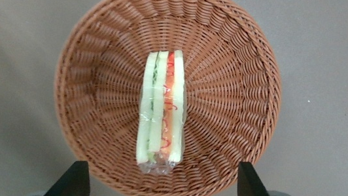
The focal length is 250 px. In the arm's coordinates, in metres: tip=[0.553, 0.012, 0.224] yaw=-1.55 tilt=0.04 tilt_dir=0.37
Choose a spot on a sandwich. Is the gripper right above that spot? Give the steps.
Sandwich: at (161, 120)
Going straight down, the gripper lands at: (174, 117)
Error right in the picture ≈ -0.013 m
Error up in the picture ≈ -0.003 m
Picture right, in the arm's axes = (cos(yaw), sin(yaw)) = (cos(-1.55), sin(-1.55)) = (0.021, -1.000)
Picture up, in the arm's axes = (-sin(yaw), cos(yaw)) = (1.000, 0.021)
Move = error right × picture right + error up × picture up = -0.013 × (0.021, -1.000) + (-0.003) × (1.000, 0.021) = (-0.003, 0.013) m
Goal = tip + move = (0.553, 0.012) + (-0.003, 0.013) = (0.550, 0.025) m
Distance to move = √((-0.003)² + 0.013²) = 0.013 m
Lined up (within 0.02 m)? 0.013 < 0.02, so yes
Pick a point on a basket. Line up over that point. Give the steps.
Basket: at (235, 55)
Going straight down, the gripper lands at: (174, 117)
Error right in the picture ≈ 0.084 m
Error up in the picture ≈ 0.066 m
Picture right, in the arm's axes = (cos(yaw), sin(yaw)) = (cos(-1.55), sin(-1.55)) = (0.021, -1.000)
Picture up, in the arm's axes = (-sin(yaw), cos(yaw)) = (1.000, 0.021)
Move = error right × picture right + error up × picture up = 0.084 × (0.021, -1.000) + 0.066 × (1.000, 0.021) = (0.068, -0.083) m
Goal = tip + move = (0.553, 0.012) + (0.068, -0.083) = (0.621, -0.071) m
Distance to move = √(0.068² + (-0.083)²) = 0.107 m
Already lined up (within 0.02 m)? 0.107 ≥ 0.02, so no
